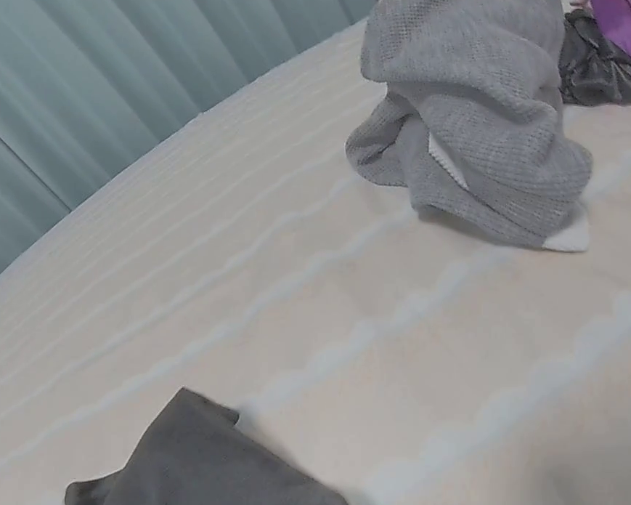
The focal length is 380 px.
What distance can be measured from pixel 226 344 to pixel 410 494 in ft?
0.51

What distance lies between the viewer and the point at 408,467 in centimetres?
14.4

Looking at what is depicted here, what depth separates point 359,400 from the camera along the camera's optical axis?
0.583 ft

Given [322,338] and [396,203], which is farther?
[396,203]

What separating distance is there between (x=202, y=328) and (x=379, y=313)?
0.439ft

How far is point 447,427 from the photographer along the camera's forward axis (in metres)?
0.15

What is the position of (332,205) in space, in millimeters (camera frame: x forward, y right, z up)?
(326, 14, 38)

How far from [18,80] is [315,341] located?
1425 mm

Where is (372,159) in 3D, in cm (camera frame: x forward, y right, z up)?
(33.7, 4.9, 7.9)

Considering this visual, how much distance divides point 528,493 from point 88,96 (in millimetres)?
1451

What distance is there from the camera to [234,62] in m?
1.26

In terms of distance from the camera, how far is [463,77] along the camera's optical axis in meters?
0.22

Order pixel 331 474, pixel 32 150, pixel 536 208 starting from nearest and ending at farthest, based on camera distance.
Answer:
pixel 331 474
pixel 536 208
pixel 32 150

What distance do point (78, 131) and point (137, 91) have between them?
0.827ft

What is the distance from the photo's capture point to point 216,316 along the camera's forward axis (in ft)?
0.90

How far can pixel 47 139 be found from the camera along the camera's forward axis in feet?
3.74

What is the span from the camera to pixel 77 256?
586 millimetres

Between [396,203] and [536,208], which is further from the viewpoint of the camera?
[396,203]

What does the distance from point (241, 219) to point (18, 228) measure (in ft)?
4.55

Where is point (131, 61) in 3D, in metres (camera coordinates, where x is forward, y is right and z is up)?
(1.138, -0.557, 0.665)

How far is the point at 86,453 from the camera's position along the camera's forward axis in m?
0.21

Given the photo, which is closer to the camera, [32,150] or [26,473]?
[26,473]

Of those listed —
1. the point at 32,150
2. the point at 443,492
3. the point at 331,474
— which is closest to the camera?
the point at 443,492
